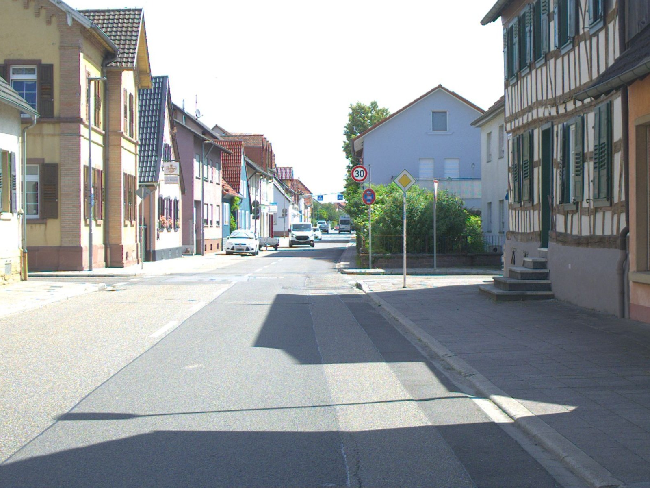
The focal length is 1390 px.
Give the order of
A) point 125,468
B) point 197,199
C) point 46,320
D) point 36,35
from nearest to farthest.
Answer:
point 125,468 → point 46,320 → point 36,35 → point 197,199

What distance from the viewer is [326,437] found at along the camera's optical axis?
32.9 ft

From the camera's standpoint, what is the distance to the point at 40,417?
1079 centimetres

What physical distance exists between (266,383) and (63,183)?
34052mm

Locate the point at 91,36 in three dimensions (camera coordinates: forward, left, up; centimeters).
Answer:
(4623, 776, 685)

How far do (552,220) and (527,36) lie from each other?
575 cm

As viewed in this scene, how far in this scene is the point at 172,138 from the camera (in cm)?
6500

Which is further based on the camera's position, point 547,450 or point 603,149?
point 603,149

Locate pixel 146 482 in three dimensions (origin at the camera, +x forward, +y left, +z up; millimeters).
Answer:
(8127, 1042, -1385)

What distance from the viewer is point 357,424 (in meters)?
10.6

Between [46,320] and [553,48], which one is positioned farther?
[553,48]

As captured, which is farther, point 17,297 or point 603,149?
point 17,297

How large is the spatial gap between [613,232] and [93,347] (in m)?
8.93

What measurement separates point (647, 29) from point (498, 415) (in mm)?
9963

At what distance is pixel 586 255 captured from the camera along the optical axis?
940 inches

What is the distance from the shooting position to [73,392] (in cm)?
1260

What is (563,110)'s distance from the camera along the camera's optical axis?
26.9 m

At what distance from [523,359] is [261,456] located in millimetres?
6874

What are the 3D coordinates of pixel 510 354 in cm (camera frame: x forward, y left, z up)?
(1619, -215, -127)

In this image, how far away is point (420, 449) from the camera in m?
9.45

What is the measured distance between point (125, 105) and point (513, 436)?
4391 cm

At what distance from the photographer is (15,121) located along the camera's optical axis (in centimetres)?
3402

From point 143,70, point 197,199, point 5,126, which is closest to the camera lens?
point 5,126
